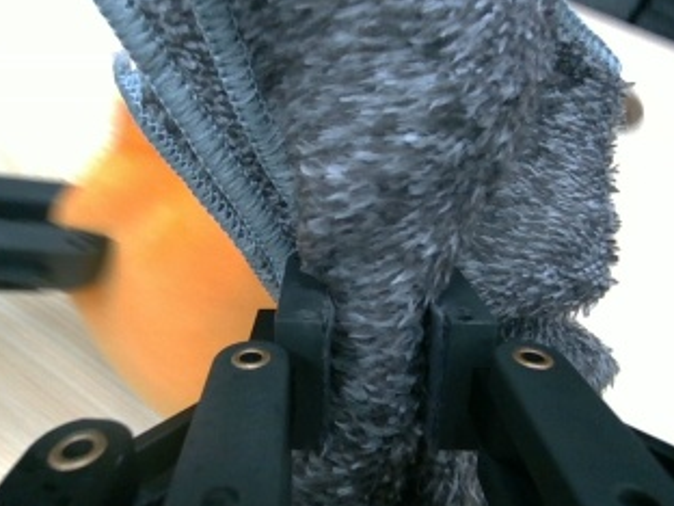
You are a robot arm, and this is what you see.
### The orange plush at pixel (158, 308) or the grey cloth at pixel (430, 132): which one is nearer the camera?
the grey cloth

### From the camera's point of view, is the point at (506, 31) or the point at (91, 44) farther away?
the point at (91, 44)

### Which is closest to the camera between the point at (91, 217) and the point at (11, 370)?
the point at (91, 217)

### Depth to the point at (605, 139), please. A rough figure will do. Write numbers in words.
eleven centimetres

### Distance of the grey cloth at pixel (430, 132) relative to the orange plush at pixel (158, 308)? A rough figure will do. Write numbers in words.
ten centimetres

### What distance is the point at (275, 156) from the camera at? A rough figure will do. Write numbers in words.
eight centimetres

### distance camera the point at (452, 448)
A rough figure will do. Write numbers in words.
eight centimetres

